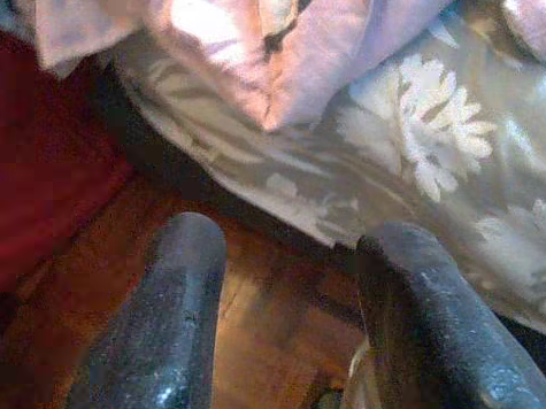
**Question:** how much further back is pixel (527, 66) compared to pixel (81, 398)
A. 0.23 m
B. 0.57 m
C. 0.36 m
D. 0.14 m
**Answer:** A. 0.23 m

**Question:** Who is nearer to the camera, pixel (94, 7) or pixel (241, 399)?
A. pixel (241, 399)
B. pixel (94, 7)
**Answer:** B. pixel (94, 7)

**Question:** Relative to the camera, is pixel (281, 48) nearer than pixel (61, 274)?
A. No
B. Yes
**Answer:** B. Yes

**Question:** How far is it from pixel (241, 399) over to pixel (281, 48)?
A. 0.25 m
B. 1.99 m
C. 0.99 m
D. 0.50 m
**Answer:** D. 0.50 m

